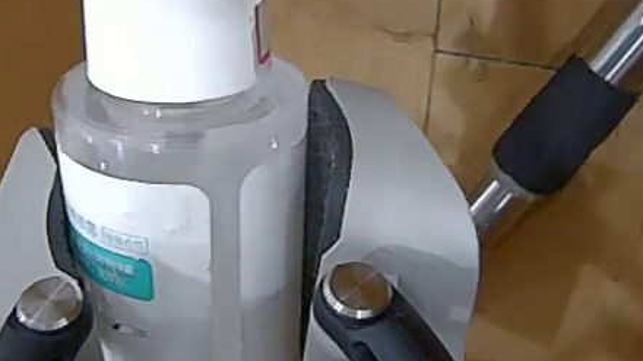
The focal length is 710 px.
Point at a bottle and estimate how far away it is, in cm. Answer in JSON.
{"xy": [181, 123], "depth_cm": 9.0}
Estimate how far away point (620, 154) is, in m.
0.175
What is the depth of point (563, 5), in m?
0.177
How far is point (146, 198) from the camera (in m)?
0.090
